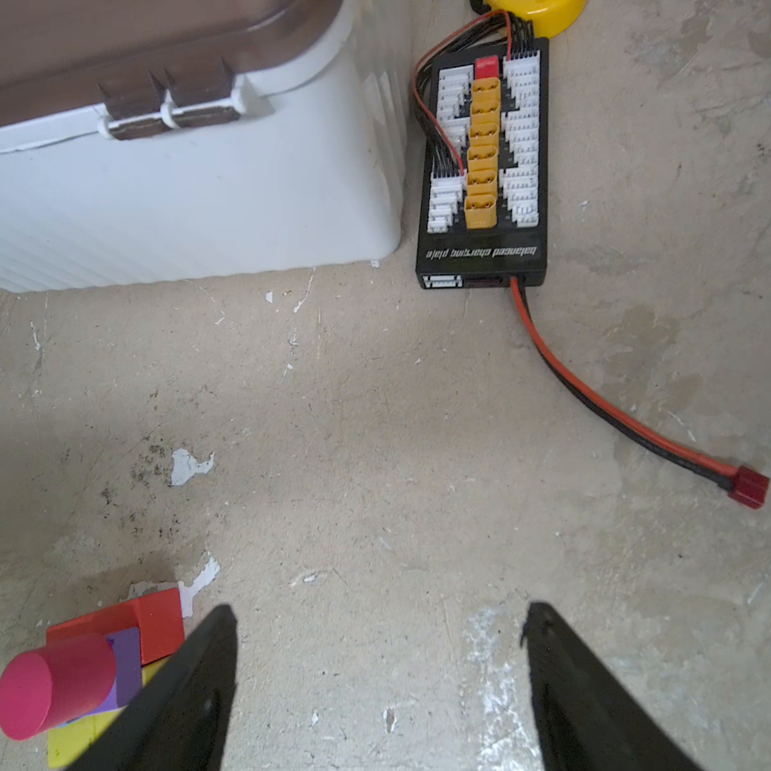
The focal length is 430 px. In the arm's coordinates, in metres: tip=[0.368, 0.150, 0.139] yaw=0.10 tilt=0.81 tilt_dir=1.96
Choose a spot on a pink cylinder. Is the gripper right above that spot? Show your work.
Pink cylinder: at (56, 681)
Going straight down, the gripper lands at: (447, 571)
Gap right in the image ≈ -0.146 m
Gap up in the image ≈ -0.035 m
Image right, in the arm's axes = (cos(yaw), sin(yaw)) = (cos(0.10), sin(0.10)) = (0.995, 0.100)
Image up, in the arm's axes = (-sin(yaw), cos(yaw)) = (-0.100, 0.995)
Move = gap right × image right + gap up × image up = -0.146 × (0.995, 0.100) + (-0.035) × (-0.100, 0.995) = (-0.142, -0.049) m
Target = tip + move = (0.368, 0.150) + (-0.142, -0.049) = (0.226, 0.101) m
Distance to move = √((-0.142)² + (-0.049)²) = 0.150 m
Lined up (within 0.02 m)? 0.150 ≥ 0.02, so no
